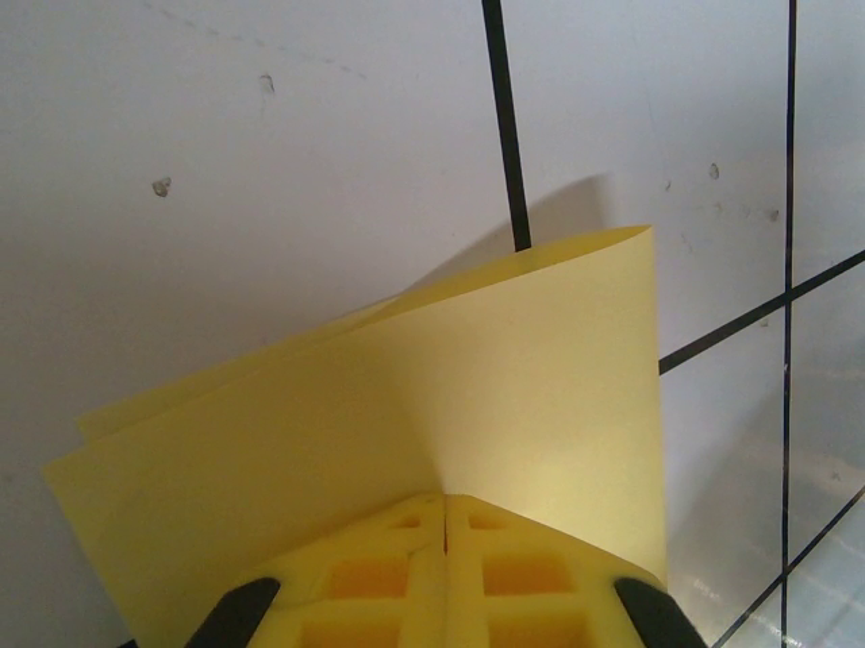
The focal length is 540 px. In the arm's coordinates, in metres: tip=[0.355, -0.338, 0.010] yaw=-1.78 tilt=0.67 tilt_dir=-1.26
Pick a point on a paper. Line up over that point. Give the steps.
Paper: at (514, 392)
Where the gripper would land: (434, 519)
Offset right in the picture: about 0.014 m
Offset up in the picture: about 0.021 m
Picture right, in the arm's axes = (cos(yaw), sin(yaw)) = (cos(-1.78), sin(-1.78)) = (-0.208, -0.978)
Picture up, in the arm's axes = (-sin(yaw), cos(yaw)) = (0.978, -0.208)
Move = offset right * picture right + offset up * picture up = 0.014 * (-0.208, -0.978) + 0.021 * (0.978, -0.208) = (0.018, -0.018) m
Goal = tip + move = (0.355, -0.338) + (0.018, -0.018) = (0.373, -0.356) m
Distance to move = sqrt(0.018^2 + (-0.018)^2) = 0.025 m
Lined up to begin with (within 0.02 m)? 0.025 >= 0.02, so no
